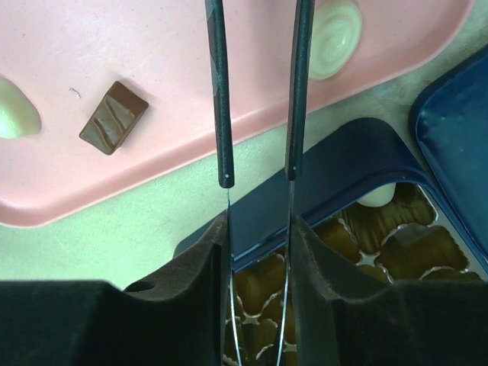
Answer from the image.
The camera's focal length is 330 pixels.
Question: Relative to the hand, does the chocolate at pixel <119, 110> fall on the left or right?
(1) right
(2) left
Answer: 2

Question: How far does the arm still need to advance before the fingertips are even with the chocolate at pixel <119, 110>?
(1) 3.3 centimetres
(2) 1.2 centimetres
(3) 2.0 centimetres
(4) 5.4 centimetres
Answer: 4

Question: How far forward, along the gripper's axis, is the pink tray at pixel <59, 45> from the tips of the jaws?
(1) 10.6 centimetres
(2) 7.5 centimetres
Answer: 2

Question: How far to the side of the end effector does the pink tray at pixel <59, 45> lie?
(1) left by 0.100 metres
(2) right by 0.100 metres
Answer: 1

